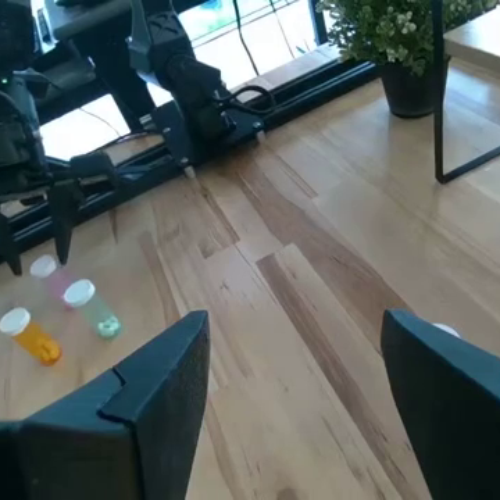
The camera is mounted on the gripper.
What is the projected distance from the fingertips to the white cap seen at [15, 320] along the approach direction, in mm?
Approximately 260 millimetres.
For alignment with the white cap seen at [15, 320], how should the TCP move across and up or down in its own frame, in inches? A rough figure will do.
It's 9 inches to the left and 6 inches down in the gripper's frame.
